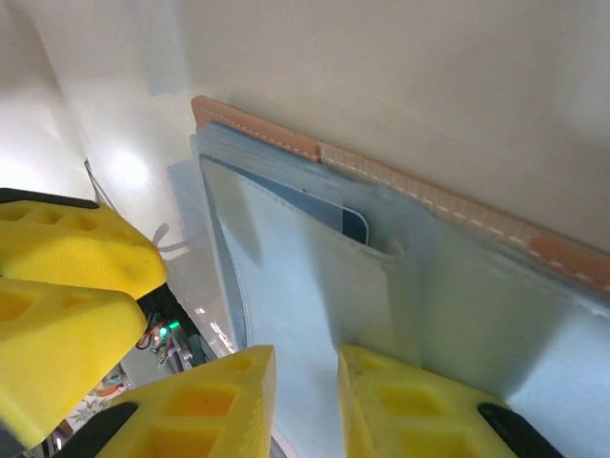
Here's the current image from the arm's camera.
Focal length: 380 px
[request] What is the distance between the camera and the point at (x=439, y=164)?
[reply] Roughly 5.8cm.
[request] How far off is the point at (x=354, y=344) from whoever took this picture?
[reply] I'd estimate 9.1cm.
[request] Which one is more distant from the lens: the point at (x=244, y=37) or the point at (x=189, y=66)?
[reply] The point at (x=189, y=66) lies farther out.
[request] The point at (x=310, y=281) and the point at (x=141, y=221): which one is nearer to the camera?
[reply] The point at (x=310, y=281), by the look of it.
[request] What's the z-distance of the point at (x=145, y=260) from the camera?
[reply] About 13.1cm.
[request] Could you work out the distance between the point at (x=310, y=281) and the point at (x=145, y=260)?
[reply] Around 7.1cm, point to point.
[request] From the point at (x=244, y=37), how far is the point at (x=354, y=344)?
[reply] Looks like 7.9cm.
